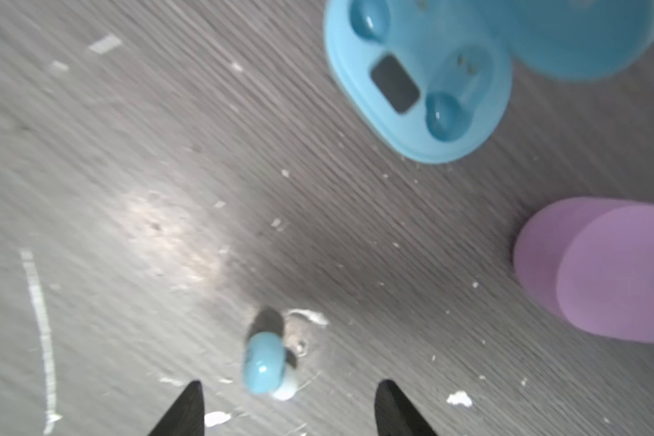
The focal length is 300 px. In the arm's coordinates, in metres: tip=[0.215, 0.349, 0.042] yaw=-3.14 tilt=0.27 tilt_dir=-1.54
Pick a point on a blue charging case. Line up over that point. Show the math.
Blue charging case: at (418, 69)
Going straight down, the gripper lands at: (298, 342)
Gap right in the picture ≈ 0.033 m
Gap up in the picture ≈ 0.091 m
Picture right, in the arm's axes = (cos(yaw), sin(yaw)) = (cos(-3.14), sin(-3.14)) = (-1.000, -0.002)
Picture up, in the arm's axes = (-sin(yaw), cos(yaw)) = (0.002, -1.000)
Move = gap right × picture right + gap up × picture up = 0.033 × (-1.000, -0.002) + 0.091 × (0.002, -1.000) = (-0.033, -0.091) m
Goal = tip + move = (0.215, 0.349) + (-0.033, -0.091) = (0.182, 0.258) m
Distance to move = √((-0.033)² + (-0.091)²) = 0.097 m
Lined up before moving (within 0.02 m)? 0.097 ≥ 0.02, so no
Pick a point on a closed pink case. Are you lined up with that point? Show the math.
Closed pink case: at (635, 272)
Going straight down, the gripper lands at: (298, 342)
Gap right in the picture ≈ 0.100 m
Gap up in the picture ≈ 0.037 m
Picture right, in the arm's axes = (cos(yaw), sin(yaw)) = (cos(-3.14), sin(-3.14)) = (-1.000, -0.002)
Picture up, in the arm's axes = (-sin(yaw), cos(yaw)) = (0.002, -1.000)
Move = gap right × picture right + gap up × picture up = 0.100 × (-1.000, -0.002) + 0.037 × (0.002, -1.000) = (-0.100, -0.037) m
Goal = tip + move = (0.215, 0.349) + (-0.100, -0.037) = (0.115, 0.312) m
Distance to move = √((-0.100)² + (-0.037)²) = 0.107 m
Lined up (within 0.02 m)? 0.107 ≥ 0.02, so no
